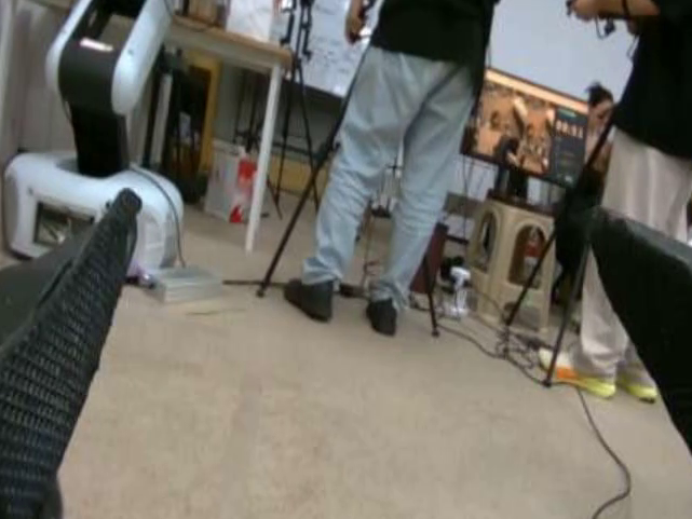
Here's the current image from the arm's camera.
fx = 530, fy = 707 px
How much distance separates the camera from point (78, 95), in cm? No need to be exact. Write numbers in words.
one hundred forty-six centimetres

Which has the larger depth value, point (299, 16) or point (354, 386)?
point (299, 16)

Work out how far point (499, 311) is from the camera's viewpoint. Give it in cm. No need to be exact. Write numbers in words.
two hundred forty-four centimetres

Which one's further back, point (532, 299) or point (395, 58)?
point (532, 299)

